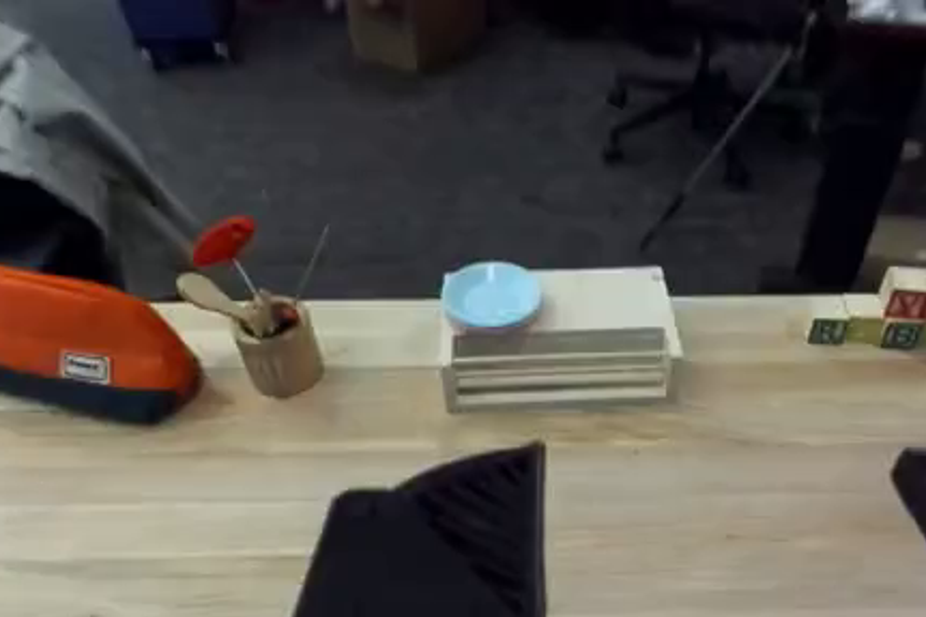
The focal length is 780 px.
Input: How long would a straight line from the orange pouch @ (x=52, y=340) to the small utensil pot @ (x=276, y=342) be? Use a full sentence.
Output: The orange pouch @ (x=52, y=340) and the small utensil pot @ (x=276, y=342) sit about 16.8cm from each other.
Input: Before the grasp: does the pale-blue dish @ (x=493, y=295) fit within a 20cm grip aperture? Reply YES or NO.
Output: YES
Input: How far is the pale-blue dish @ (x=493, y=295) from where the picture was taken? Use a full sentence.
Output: In this image, the depth of the pale-blue dish @ (x=493, y=295) is roughly 62.4cm.
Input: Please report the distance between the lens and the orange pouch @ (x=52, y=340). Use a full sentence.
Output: In this image, the depth of the orange pouch @ (x=52, y=340) is roughly 59.5cm.
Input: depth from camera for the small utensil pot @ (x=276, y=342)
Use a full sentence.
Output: The small utensil pot @ (x=276, y=342) appears at a camera distance of 60.2cm.
